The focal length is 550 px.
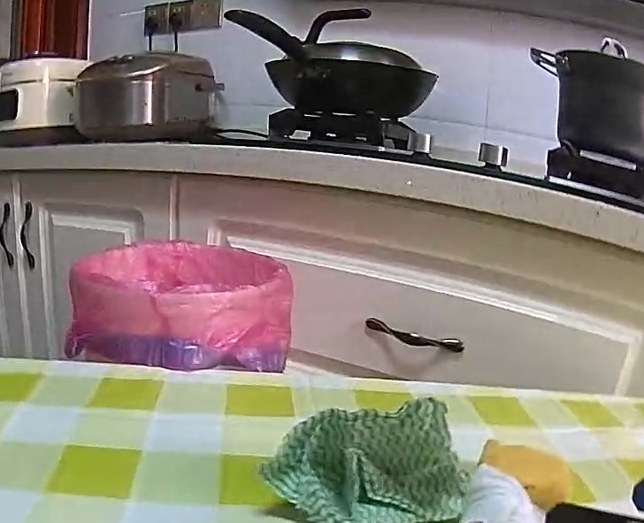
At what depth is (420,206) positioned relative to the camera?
0.642 meters

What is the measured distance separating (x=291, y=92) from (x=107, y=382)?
62.6cm

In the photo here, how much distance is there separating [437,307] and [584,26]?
804 millimetres

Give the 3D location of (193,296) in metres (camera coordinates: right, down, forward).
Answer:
(-0.115, 0.030, 0.483)

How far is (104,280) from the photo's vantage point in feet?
1.619

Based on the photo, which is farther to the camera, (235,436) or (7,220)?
(7,220)

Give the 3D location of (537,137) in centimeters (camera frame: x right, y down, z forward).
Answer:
(46.4, -28.0, 109.6)

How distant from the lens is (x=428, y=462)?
0.311 m

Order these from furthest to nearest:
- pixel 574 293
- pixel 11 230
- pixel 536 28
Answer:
pixel 536 28
pixel 11 230
pixel 574 293

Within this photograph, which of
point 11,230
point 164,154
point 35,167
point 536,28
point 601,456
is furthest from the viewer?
point 536,28

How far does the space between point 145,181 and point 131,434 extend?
511 mm

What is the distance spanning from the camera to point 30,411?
37.6 centimetres

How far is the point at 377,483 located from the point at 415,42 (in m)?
1.074

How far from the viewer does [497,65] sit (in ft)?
3.610

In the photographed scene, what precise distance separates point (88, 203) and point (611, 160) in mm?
832

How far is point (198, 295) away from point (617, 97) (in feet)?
2.173

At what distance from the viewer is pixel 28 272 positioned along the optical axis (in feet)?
3.111

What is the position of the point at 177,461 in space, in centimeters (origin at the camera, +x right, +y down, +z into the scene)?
(-9.6, 13.4, 34.1)

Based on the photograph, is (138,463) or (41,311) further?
(41,311)

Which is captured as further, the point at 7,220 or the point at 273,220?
the point at 7,220

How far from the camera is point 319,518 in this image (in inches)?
11.28

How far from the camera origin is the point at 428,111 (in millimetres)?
1179

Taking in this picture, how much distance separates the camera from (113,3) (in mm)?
1435
